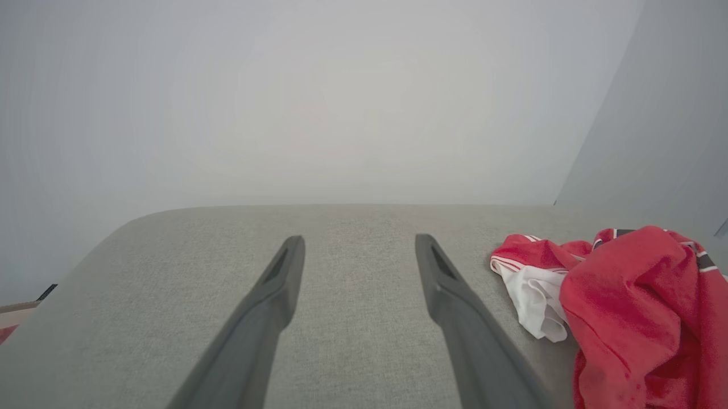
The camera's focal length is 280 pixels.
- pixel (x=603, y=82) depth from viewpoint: 61.8 centimeters
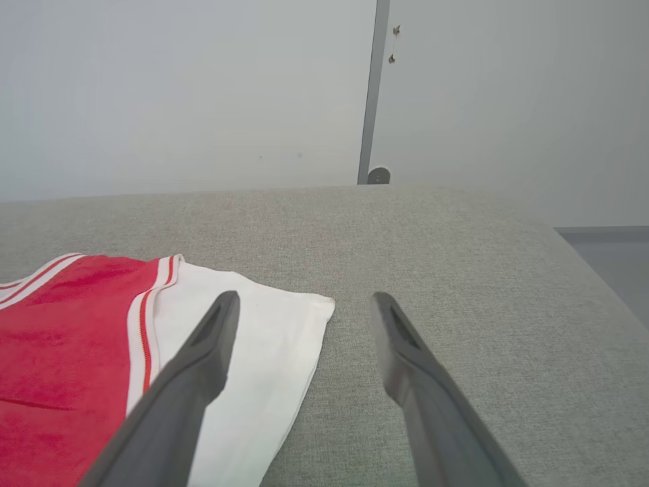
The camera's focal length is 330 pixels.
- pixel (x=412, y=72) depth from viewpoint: 53.8 centimeters
